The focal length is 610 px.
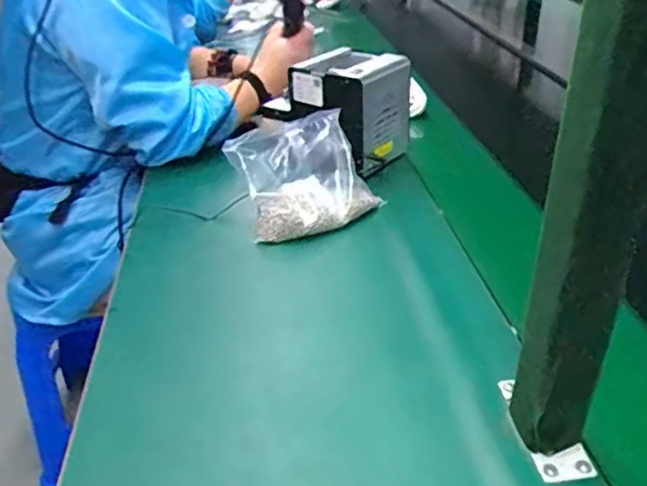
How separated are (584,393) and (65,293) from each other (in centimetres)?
86.2

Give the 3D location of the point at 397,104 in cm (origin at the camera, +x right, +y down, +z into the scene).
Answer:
(10.6, -19.9, 87.6)

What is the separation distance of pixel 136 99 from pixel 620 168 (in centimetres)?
70.7

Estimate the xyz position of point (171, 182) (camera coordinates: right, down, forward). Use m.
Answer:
(-0.238, -0.095, 0.971)

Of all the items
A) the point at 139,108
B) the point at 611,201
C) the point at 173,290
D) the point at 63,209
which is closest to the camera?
the point at 611,201

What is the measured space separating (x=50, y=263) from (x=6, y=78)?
0.986 feet

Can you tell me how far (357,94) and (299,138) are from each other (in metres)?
0.099

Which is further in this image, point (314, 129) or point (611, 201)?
point (314, 129)

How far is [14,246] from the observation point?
106.2 centimetres

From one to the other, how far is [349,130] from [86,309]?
1.826 feet

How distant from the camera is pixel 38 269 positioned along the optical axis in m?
1.048

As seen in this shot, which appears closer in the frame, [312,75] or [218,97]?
[312,75]

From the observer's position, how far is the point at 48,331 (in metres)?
1.088

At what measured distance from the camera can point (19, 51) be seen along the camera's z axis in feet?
2.968

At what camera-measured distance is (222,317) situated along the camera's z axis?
0.657m

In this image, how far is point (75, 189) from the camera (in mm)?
1013

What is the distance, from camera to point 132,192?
0.975 m

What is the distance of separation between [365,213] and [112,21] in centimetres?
46.7

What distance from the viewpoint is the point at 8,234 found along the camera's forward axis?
1070 millimetres

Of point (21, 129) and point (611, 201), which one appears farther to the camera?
point (21, 129)

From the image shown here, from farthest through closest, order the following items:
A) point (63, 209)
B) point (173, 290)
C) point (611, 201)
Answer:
point (63, 209)
point (173, 290)
point (611, 201)

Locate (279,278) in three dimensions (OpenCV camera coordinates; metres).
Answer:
(-0.049, 0.040, 0.695)

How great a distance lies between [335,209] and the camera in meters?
0.759
